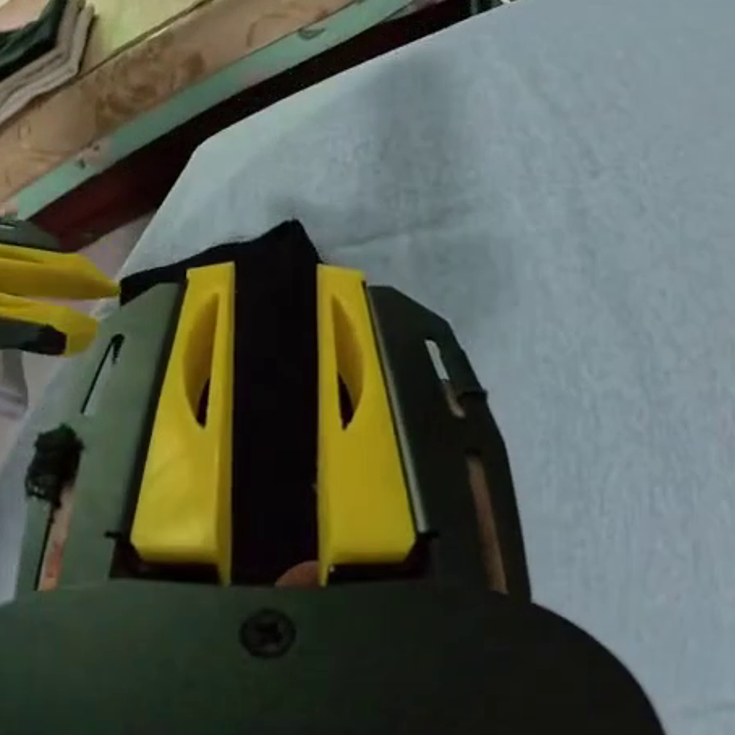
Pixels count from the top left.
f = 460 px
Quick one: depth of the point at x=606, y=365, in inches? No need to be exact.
About 9 in.

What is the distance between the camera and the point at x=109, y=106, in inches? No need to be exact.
The camera is 43 in from the point at x=109, y=106.

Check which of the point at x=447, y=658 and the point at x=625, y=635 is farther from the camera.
I think the point at x=625, y=635.

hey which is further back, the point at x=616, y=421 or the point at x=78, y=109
Farther: the point at x=78, y=109

